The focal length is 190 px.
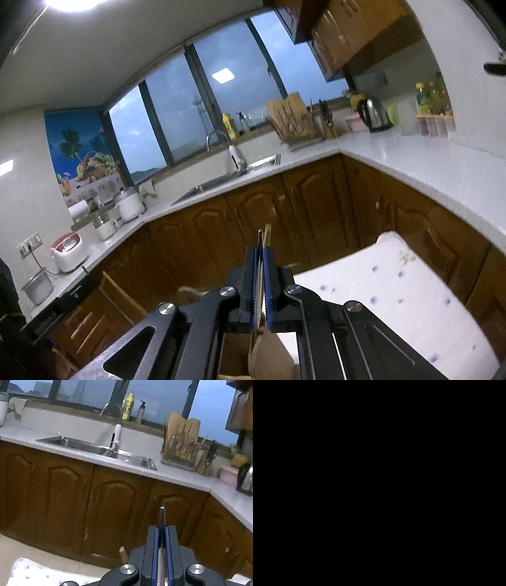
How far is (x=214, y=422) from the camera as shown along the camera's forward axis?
5.513ft

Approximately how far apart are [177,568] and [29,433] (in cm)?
152.4

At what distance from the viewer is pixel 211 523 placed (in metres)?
0.995

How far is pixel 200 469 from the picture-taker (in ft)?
4.826

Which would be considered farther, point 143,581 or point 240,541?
point 240,541

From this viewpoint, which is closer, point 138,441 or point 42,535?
point 42,535

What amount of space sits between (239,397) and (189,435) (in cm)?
64.8

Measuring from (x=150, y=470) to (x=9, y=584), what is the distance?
0.942m

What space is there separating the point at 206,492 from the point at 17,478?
3.977ft

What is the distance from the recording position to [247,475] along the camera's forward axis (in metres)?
1.183

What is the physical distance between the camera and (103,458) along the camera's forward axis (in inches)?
44.46

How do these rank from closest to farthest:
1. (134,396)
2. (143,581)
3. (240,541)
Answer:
1. (143,581)
2. (240,541)
3. (134,396)

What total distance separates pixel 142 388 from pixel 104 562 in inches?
58.43

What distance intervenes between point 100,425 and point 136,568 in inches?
62.14

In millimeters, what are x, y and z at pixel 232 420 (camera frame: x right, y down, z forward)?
(913, -557, 1469)

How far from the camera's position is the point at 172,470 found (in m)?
1.323

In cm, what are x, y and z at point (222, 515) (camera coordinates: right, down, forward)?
(48.9, 17.3, 90.8)

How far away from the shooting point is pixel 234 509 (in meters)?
0.787

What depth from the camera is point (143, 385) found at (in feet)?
5.343

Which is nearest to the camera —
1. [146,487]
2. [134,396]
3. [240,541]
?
[240,541]

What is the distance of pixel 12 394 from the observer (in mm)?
1574

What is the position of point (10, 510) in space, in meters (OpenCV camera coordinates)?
(-0.830, 0.188, 1.200)

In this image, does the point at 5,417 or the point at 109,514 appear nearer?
the point at 109,514
